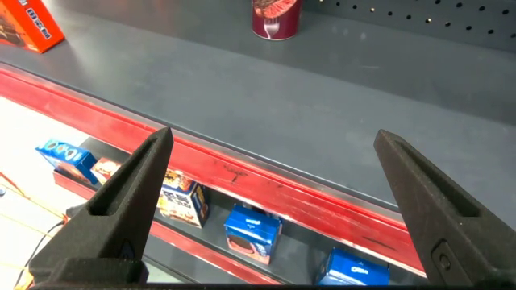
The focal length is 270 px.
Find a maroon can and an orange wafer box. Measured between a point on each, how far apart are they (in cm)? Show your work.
Maroon can: at (276, 13), depth ~ 34.9 cm
Orange wafer box: at (31, 32), depth ~ 32.5 cm
Offset across the image ~ 30.8 cm
Depth offset = 34.9 - 32.5 = 2.4 cm
Straight-line distance = sqrt(offset across the image**2 + depth offset**2) = sqrt(30.8**2 + 2.4**2) = 30.9 cm
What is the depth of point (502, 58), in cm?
35.0
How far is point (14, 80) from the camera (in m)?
0.31
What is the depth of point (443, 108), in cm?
28.8
